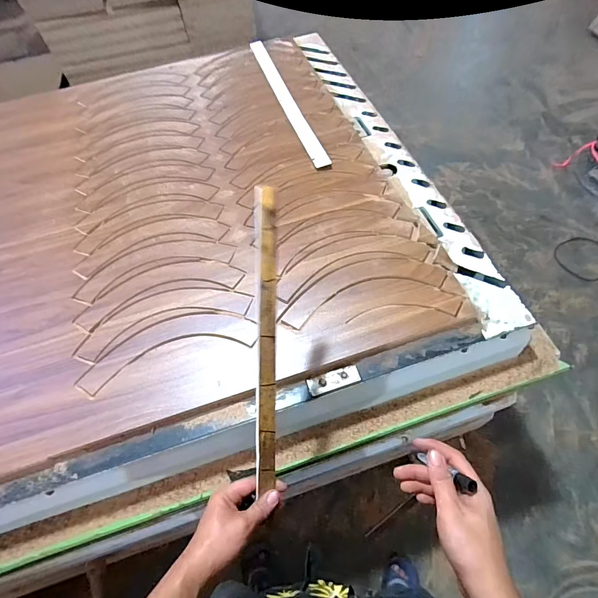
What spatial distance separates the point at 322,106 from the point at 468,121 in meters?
1.685

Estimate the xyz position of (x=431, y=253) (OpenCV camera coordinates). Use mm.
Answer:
(282, -97, 795)

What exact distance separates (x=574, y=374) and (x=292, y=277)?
1370 mm

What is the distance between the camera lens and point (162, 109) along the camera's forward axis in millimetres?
1149

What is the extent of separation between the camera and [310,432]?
75.6 cm

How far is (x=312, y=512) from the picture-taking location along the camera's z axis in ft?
4.306

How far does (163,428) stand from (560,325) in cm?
165.5

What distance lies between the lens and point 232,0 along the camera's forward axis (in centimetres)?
204.8

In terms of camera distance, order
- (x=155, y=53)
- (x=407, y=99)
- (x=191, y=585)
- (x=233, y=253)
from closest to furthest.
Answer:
(x=191, y=585)
(x=233, y=253)
(x=155, y=53)
(x=407, y=99)

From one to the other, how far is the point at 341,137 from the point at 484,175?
1.452m

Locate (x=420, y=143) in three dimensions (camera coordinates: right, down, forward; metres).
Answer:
(0.747, -0.951, 2.289)

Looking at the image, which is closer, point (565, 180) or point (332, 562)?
point (332, 562)

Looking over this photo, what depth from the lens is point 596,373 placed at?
1.495 metres

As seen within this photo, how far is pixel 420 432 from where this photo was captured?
36.52 inches

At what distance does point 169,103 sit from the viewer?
116.0 cm

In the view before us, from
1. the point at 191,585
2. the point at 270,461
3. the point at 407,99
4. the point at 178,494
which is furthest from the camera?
the point at 407,99

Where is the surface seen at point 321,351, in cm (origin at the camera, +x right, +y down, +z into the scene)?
(4.1, 9.8, 69.4)

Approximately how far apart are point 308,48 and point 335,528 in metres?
1.656

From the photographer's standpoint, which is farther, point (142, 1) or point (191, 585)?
point (142, 1)

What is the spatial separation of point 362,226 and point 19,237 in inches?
32.41

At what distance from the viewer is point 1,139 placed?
1146mm

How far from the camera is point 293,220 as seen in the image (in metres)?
0.864

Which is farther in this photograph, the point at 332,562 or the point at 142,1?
the point at 142,1
